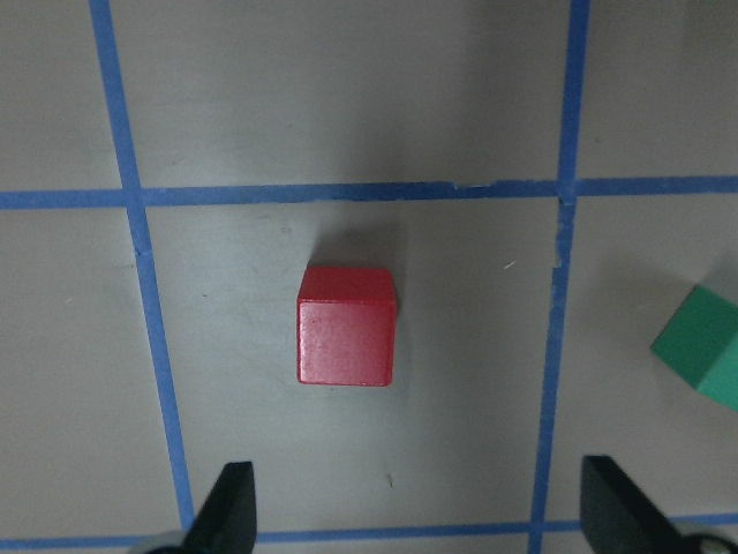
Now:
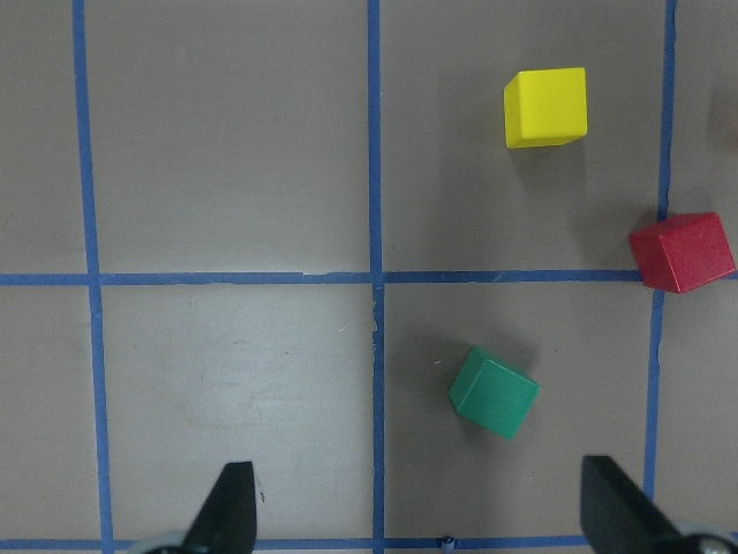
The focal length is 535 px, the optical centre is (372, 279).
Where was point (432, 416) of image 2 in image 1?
[626, 378]
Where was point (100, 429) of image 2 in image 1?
[167, 406]
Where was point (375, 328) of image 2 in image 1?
[557, 262]
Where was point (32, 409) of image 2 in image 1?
[68, 382]
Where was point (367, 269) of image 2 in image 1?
[552, 176]
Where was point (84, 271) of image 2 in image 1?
[117, 186]
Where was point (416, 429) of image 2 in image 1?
[601, 396]
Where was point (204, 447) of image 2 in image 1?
[311, 424]
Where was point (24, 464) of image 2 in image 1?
[68, 451]
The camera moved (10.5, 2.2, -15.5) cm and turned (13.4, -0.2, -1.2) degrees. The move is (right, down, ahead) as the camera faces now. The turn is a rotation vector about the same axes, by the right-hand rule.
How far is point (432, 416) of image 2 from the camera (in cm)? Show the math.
Same point in image 1: (626, 378)
Lens distortion: small
Without the rotation = (626, 378) rotated by (-13.4, 0.2, 1.2) degrees = (644, 522)
Disparity in x = 644 - 432 = 212 px
Pixels from centre = 644 - 372 = 272 px
Depth = (focal length × move right - pixels from centre × move ahead) / disparity = (535 × 10.5 - 272 × (-15.5)) / 212 = (5617.5 - (-4216)) / 212 = 9833.5 / 212 = 46.4 cm
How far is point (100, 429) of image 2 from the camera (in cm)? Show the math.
Same point in image 1: (167, 406)
Lens distortion: small
Without the rotation = (167, 406) rotated by (-13.4, 0.2, 1.2) degrees = (147, 543)
Disparity in y = 543 - 429 = 114 px
Pixels from centre = 543 - 279 = 264 px
Depth = (focal length × move down - pixels from centre × move ahead) / disparity = (535 × 2.2 - 264 × (-15.5)) / 114 = (1177 - (-4092)) / 114 = 5269 / 114 = 46.2 cm
